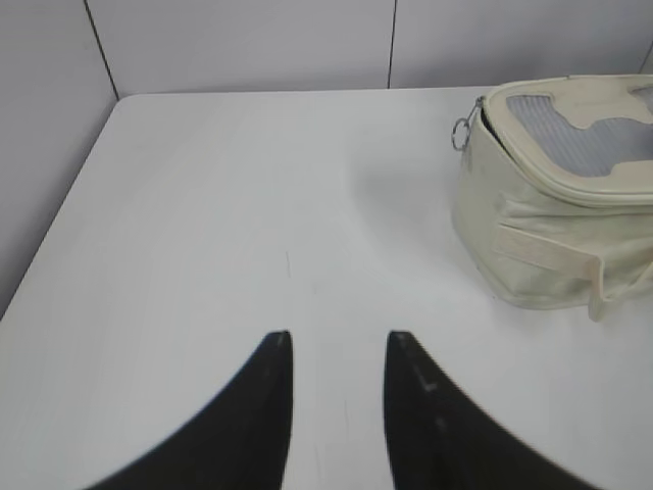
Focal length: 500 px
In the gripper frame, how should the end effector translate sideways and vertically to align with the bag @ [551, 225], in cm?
Right: 17.0 cm / down: 6.2 cm
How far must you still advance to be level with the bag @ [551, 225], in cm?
About 26.9 cm
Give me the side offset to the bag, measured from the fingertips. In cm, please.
Right: 17.0 cm
